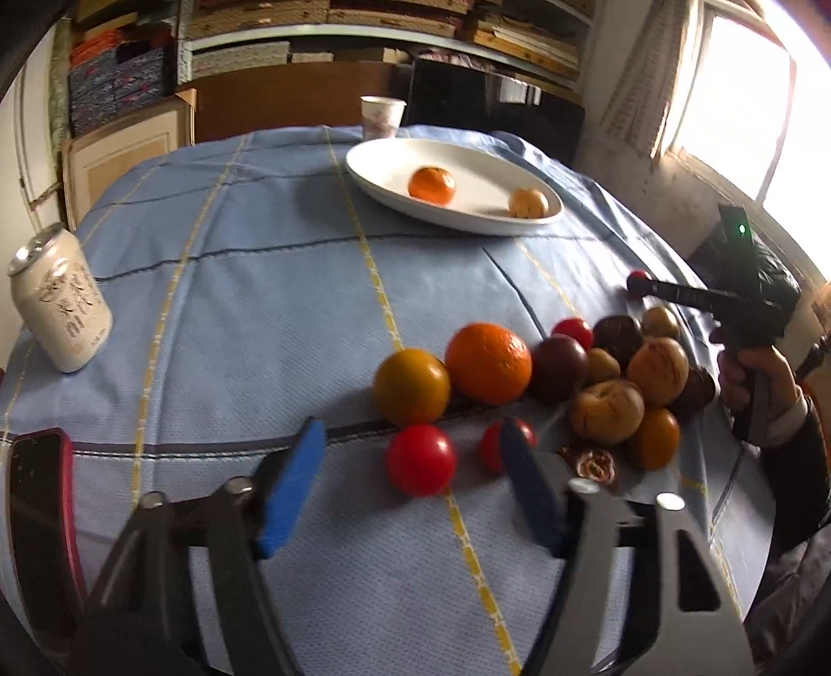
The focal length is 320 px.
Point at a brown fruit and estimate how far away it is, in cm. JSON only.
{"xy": [604, 414], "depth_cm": 14.2}
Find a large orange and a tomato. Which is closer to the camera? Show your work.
Large orange: at (486, 358), depth ≈ 14.8 cm
Tomato: at (422, 454), depth ≈ 12.4 cm
Comparison: 12.4 < 14.8
Closer to the camera: tomato
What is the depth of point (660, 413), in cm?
14.2
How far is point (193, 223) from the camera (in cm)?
25.0
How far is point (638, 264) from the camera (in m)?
0.332
